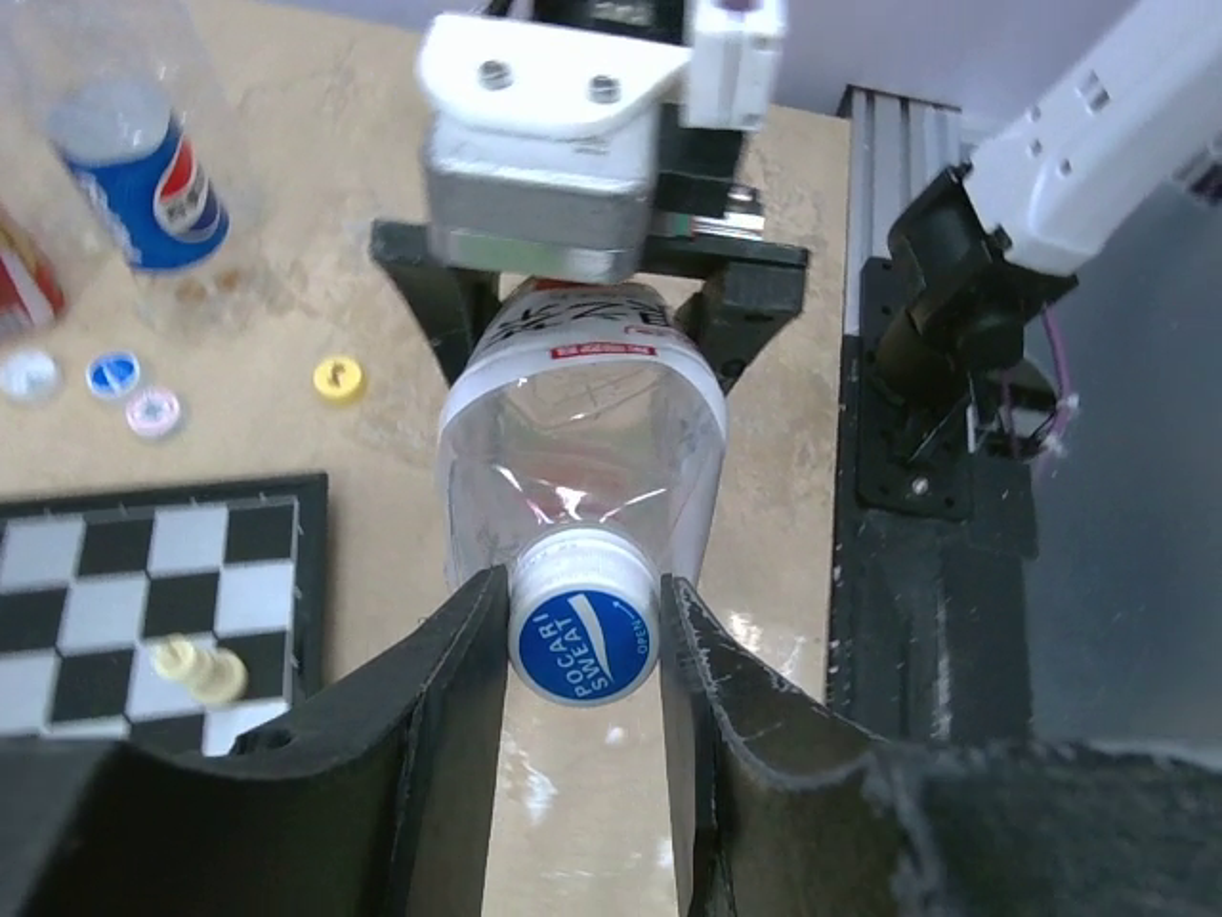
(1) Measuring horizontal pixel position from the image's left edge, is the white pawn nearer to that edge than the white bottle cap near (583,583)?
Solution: yes
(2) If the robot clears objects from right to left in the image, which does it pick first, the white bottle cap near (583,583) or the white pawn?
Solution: the white bottle cap
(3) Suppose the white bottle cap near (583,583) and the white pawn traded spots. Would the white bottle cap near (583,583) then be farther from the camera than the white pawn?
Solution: yes
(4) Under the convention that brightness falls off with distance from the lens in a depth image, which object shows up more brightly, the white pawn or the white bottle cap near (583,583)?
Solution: the white bottle cap
